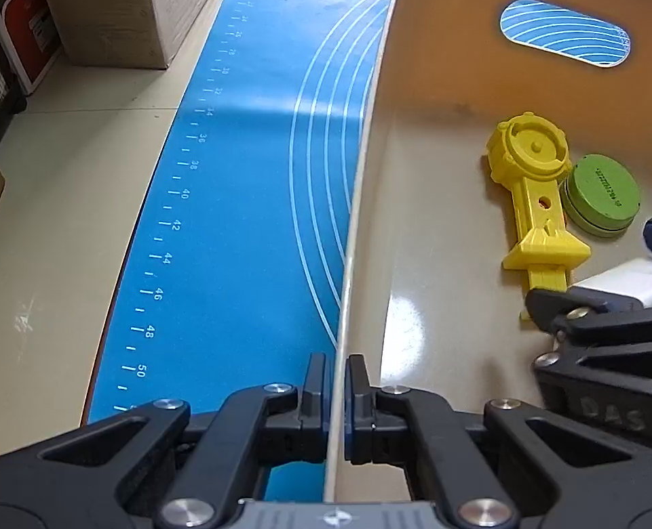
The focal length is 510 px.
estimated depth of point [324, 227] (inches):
10.3
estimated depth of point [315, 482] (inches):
7.7
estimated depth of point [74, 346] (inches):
26.4
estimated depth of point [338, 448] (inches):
3.9
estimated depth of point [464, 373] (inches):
8.9
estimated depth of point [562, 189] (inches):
10.5
